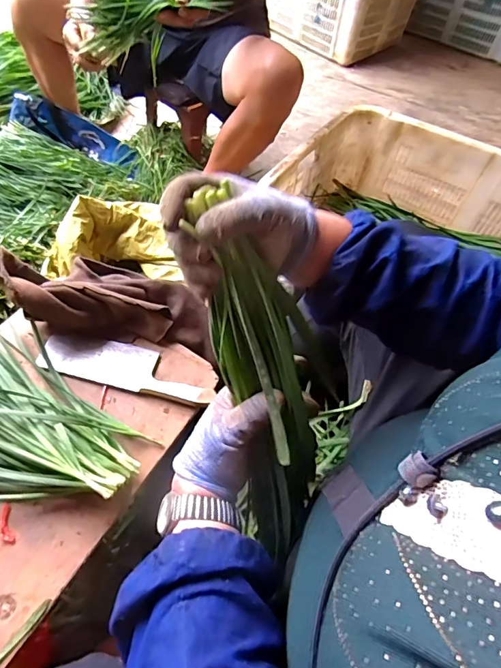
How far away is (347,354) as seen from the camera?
2.043 feet

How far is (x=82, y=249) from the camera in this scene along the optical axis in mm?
749

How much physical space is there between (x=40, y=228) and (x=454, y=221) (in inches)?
40.14

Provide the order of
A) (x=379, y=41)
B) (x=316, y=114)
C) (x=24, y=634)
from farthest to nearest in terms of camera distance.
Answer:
(x=379, y=41) → (x=316, y=114) → (x=24, y=634)

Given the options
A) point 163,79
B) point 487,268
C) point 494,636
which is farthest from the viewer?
point 163,79

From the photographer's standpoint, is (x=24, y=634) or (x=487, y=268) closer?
(x=487, y=268)

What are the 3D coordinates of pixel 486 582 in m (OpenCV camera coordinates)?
(0.101, 0.106, 0.213)

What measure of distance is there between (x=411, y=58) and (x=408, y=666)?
2.320 metres

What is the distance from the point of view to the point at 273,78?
0.835m

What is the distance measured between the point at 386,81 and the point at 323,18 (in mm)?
414

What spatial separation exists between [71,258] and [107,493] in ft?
1.430

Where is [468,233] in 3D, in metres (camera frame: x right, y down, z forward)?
(0.514, -0.249, 1.062)

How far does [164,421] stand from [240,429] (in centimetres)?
26.2

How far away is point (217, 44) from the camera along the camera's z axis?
985mm

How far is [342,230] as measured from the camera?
381mm

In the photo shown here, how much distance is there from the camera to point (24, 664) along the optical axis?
0.578 meters

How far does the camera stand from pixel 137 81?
1.129m

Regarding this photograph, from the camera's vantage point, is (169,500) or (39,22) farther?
(39,22)

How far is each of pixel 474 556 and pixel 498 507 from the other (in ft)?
0.083

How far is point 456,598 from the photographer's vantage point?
8.36 inches

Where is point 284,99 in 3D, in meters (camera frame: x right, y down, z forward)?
(0.072, -0.510, 0.884)

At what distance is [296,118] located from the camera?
158.9 centimetres

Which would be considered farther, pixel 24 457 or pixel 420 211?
pixel 420 211
